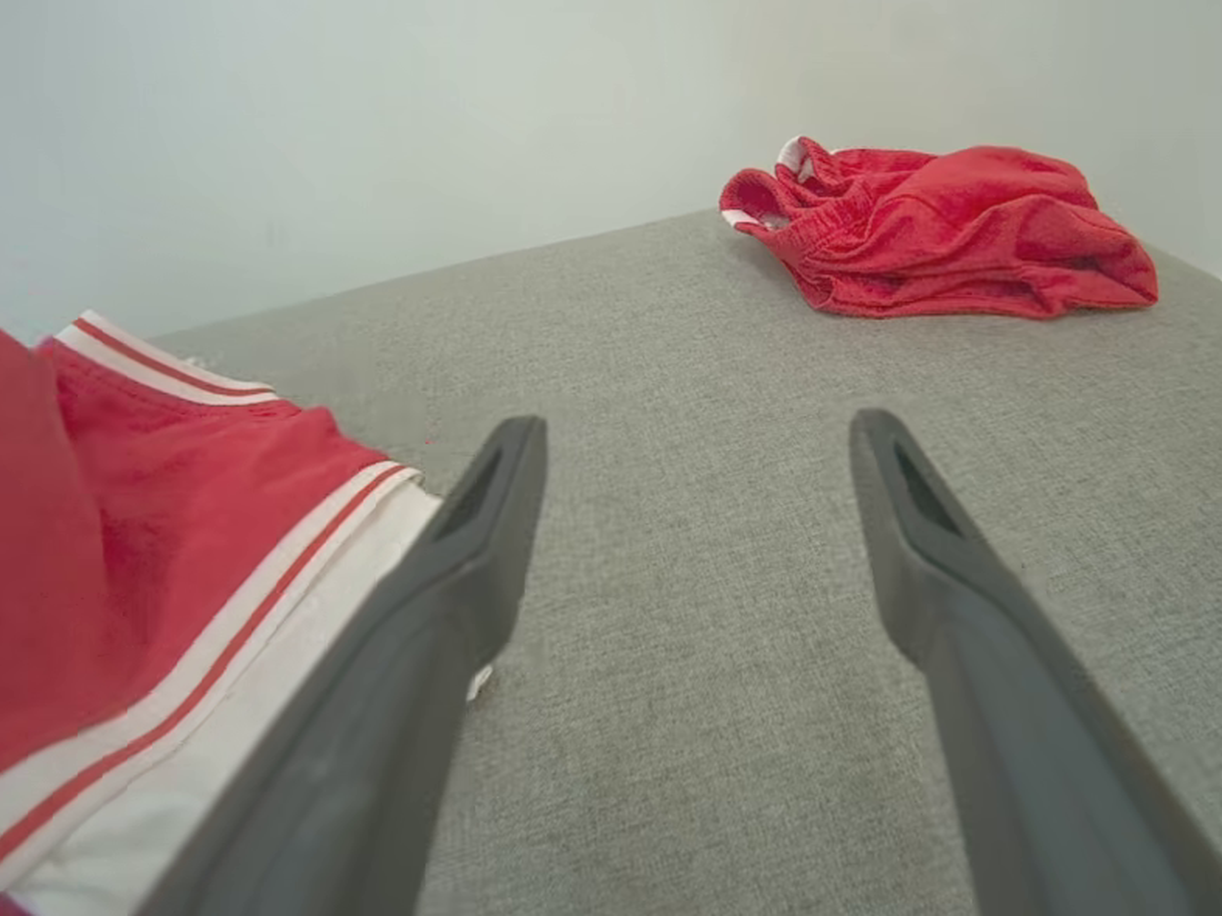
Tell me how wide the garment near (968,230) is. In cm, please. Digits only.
7.2
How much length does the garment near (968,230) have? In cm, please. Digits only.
18.6
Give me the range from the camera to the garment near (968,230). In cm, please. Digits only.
31.2
